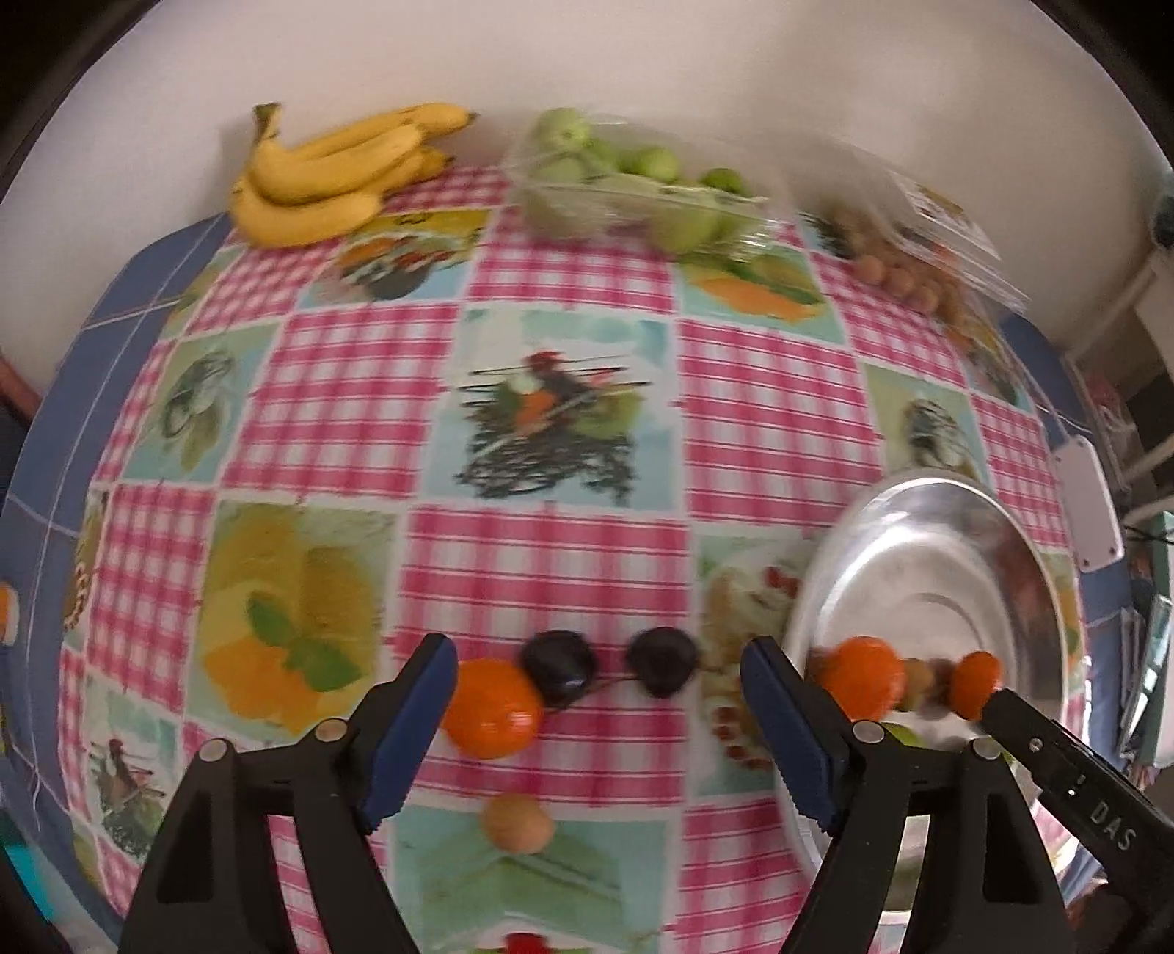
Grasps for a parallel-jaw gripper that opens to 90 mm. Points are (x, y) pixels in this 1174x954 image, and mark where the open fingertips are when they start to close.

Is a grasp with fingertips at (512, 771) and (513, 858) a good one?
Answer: Yes

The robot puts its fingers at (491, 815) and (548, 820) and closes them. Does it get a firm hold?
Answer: No

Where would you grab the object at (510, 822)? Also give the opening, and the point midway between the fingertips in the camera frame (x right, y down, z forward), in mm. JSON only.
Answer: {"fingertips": [[459, 798], [577, 831]], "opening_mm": 49, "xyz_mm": [-30, 118, 147]}

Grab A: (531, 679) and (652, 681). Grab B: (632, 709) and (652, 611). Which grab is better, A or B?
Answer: B

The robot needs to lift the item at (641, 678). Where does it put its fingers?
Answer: [[649, 604], [668, 721]]

